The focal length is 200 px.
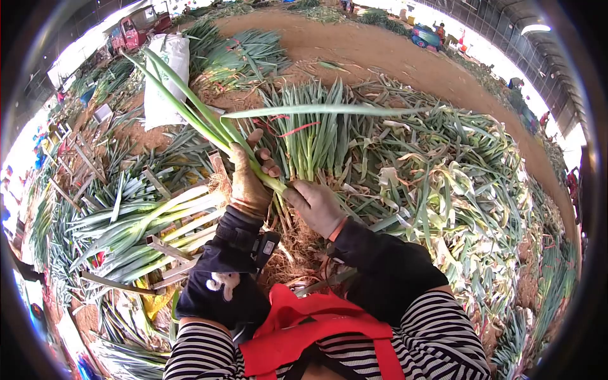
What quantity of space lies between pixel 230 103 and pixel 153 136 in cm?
68.7

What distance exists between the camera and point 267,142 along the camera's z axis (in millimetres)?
1062

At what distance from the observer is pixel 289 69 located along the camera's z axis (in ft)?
5.166

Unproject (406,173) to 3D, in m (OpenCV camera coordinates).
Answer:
(0.548, -0.083, 0.873)

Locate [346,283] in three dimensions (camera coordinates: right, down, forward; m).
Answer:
(0.194, 0.378, 0.703)

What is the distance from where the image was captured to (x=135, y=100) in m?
1.411

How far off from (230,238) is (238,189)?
8.6cm

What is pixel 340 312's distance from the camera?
37.9 cm

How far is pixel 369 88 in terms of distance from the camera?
146.8 centimetres

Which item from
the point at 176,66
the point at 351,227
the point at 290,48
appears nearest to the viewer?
the point at 351,227

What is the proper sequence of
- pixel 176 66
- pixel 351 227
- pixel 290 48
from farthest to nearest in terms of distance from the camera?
pixel 290 48
pixel 176 66
pixel 351 227

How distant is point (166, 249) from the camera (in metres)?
0.504

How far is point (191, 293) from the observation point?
258mm

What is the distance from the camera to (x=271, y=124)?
44.97 inches

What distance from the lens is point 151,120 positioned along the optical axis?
1071 millimetres

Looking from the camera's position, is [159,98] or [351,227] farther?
[159,98]

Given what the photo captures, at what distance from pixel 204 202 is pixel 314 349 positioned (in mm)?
663

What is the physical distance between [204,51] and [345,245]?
189.2 centimetres

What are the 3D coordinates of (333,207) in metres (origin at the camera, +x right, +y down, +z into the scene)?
(0.061, 0.032, 0.339)

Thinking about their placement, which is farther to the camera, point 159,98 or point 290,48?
point 290,48

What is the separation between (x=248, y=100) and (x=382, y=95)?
1098 mm

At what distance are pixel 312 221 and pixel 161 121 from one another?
4.554 feet
